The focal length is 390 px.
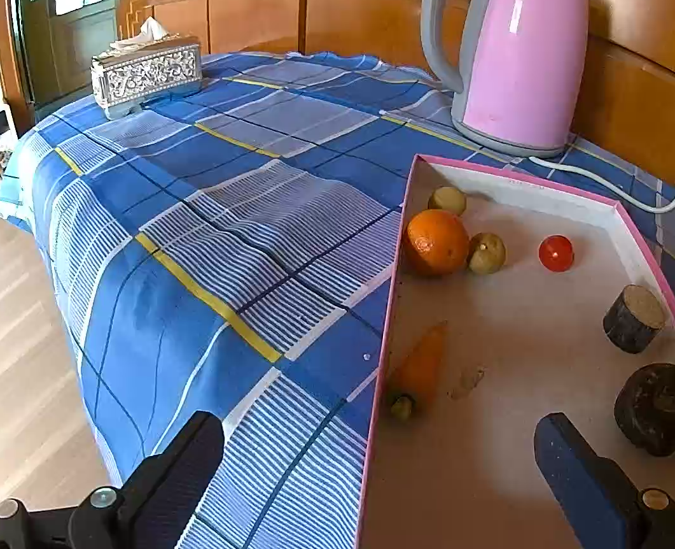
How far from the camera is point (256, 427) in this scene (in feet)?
0.557

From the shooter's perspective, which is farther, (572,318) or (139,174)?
(139,174)

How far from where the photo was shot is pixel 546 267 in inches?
9.33

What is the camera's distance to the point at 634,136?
413 mm

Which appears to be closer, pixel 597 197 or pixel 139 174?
pixel 597 197

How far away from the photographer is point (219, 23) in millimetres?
856

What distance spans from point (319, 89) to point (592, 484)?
571 millimetres

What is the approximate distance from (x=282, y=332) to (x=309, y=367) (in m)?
0.027

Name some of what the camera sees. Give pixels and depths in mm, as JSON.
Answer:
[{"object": "pink kettle", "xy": [515, 48], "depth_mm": 315}, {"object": "tissue box", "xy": [146, 70], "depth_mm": 476}, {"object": "red tomato", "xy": [556, 253], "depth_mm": 228}, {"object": "carrot", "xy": [422, 367], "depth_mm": 162}]

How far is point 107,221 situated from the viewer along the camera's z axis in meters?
0.287

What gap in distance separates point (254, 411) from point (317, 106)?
0.413 metres

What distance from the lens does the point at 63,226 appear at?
310 millimetres

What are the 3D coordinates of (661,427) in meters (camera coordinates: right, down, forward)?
(0.152, 0.071, 0.127)

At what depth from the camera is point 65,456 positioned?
0.604 m

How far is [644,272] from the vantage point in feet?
0.718

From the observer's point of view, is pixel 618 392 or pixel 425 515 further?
pixel 618 392

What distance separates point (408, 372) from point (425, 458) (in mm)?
38

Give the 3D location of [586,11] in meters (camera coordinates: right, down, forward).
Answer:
(0.253, -0.290, 0.283)
